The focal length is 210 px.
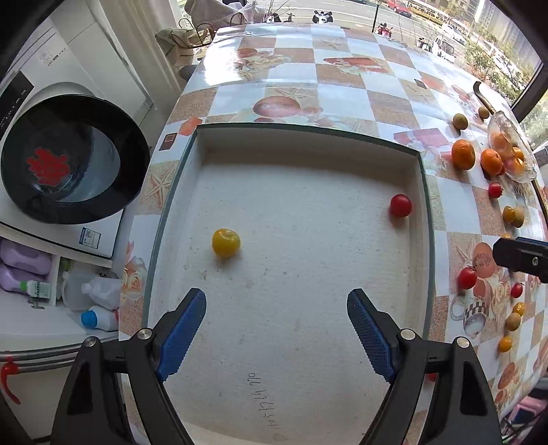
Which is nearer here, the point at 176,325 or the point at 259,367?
the point at 176,325

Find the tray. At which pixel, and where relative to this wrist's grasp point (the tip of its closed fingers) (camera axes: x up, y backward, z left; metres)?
(421,193), offset (0.068, -0.014, -0.122)

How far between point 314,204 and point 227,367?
15.2 cm

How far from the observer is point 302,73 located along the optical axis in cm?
22.5

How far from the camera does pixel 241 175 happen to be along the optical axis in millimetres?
185

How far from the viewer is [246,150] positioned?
18.9 centimetres

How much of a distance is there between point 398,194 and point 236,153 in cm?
15.5

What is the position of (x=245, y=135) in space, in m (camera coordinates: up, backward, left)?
(0.089, -0.174, 0.028)

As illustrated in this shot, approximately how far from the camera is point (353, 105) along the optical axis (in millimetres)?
204

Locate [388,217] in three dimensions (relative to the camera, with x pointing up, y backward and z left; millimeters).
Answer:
(14, -166, -98)

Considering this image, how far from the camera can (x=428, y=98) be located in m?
0.208

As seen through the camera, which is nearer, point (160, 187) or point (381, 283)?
point (381, 283)

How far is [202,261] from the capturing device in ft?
0.546

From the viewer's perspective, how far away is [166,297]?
0.517ft

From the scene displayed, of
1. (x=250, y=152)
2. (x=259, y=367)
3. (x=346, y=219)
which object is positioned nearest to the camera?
(x=259, y=367)

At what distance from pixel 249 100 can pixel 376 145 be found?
0.511 ft

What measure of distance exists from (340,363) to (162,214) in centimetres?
18.0

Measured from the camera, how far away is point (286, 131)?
0.540 feet
